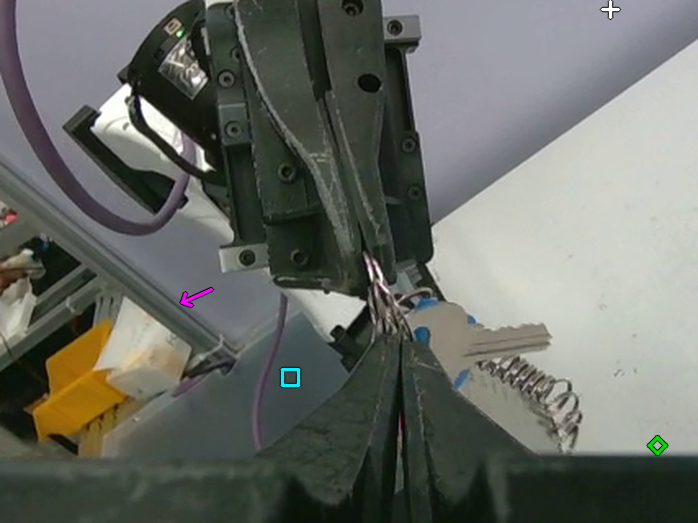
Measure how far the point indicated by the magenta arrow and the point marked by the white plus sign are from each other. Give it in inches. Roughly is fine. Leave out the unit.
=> 28
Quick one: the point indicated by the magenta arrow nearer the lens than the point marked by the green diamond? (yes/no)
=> no
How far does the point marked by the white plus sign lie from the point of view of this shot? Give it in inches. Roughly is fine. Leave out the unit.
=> 32
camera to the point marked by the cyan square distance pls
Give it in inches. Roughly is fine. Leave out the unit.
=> 34
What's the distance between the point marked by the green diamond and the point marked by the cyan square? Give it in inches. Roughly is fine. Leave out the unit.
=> 19
